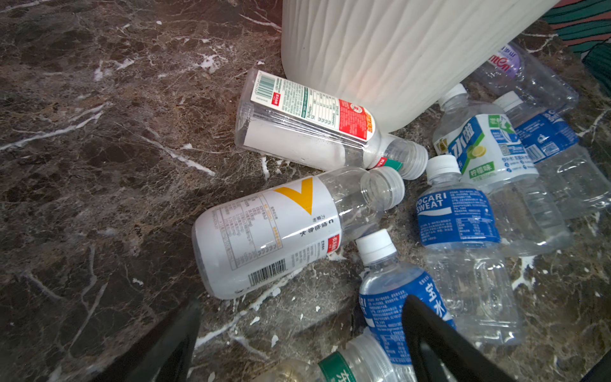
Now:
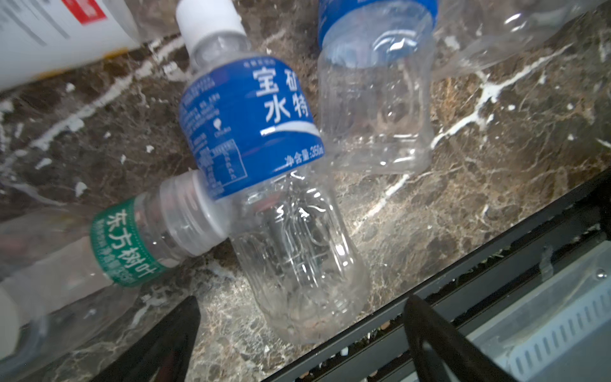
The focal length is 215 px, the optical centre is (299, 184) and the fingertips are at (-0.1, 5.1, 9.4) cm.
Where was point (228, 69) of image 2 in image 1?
[412, 286]
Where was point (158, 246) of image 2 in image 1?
out of view
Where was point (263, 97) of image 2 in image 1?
[432, 302]
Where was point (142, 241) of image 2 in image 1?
out of view
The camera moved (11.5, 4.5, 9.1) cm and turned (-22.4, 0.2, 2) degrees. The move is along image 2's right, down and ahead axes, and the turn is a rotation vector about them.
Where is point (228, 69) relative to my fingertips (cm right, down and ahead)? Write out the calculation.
Match in image 1: (412, 286)
Lens distortion: small
Without the rotation = (412, 286) rotated by (22.4, -0.2, -2) degrees = (402, 192)
Parallax in x = 402 - 228 = 174 px
Pixels from centre = 402 - 299 = 103 px
Depth = (focal length × move right - pixels from centre × move ahead) / parallax = (215 × 11.5 - 103 × 9.1) / 174 = (2472.5 - 937.3) / 174 = 1535.2 / 174 = 8.8 cm
Right of the camera ≈ -2.9 cm
Down from the camera ≈ -4.4 cm
From the fingertips = (right, down, depth) - fingertips = (-2.9, -4.4, 8.8) - (-0.1, 5.1, 9.4) = (-2.8, -9.5, -0.6) cm
Would closing now pinch that exact spot? no
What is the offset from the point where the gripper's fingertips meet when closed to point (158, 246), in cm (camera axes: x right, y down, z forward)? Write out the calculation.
Match in image 1: out of view, so can't triangulate
Estimated depth ≈ 9.7 cm
Right of the camera ≈ -6.4 cm
Down from the camera ≈ 2.6 cm
From the fingertips = (right, down, depth) - fingertips = (-6.4, 2.6, 9.7) - (-0.1, 5.1, 9.4) = (-6.3, -2.5, 0.3) cm
Would closing now pinch that exact spot? no
